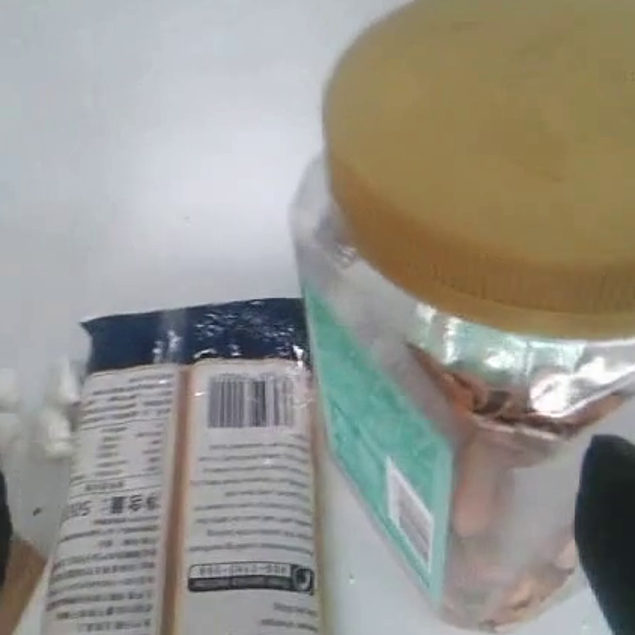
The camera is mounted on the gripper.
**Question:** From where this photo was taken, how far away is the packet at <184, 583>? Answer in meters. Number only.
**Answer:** 0.223

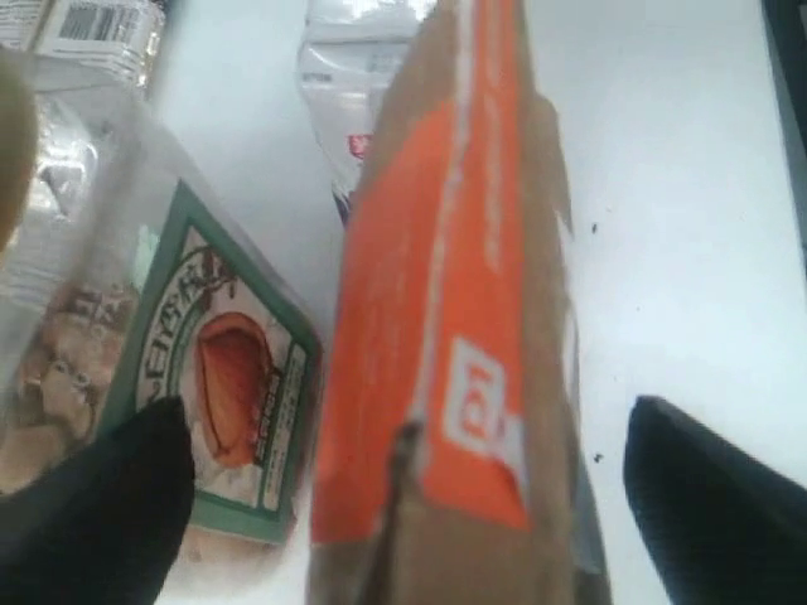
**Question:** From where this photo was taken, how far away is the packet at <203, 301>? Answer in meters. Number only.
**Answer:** 0.124

